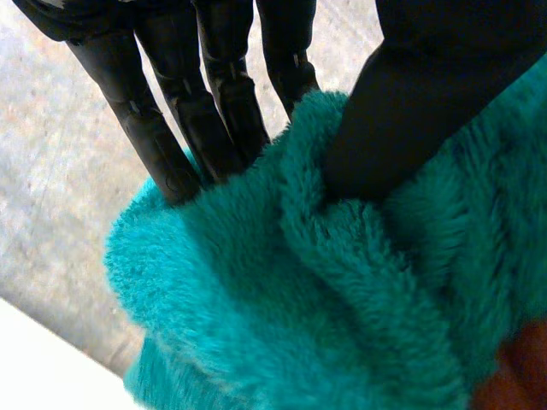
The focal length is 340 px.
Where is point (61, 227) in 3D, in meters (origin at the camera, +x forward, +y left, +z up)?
(0.410, 0.262, -0.024)

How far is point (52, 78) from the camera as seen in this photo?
40.4cm

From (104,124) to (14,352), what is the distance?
0.921 feet

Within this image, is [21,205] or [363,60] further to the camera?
[363,60]

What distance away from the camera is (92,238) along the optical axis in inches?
16.41

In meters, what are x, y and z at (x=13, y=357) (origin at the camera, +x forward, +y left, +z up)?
(0.368, 0.288, -0.166)

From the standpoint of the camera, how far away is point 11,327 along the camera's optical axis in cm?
38.2

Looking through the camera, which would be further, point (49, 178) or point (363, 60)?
point (363, 60)

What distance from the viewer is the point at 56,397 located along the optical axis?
36.9 cm

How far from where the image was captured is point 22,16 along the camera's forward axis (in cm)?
39.8

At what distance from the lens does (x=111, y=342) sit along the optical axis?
1.388ft

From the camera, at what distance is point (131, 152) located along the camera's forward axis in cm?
42.4

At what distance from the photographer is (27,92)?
0.399m

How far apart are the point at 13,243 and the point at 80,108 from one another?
182 millimetres

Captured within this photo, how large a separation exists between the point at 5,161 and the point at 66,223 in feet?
0.327

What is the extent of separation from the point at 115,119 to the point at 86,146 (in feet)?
0.161

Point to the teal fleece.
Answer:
(299, 299)
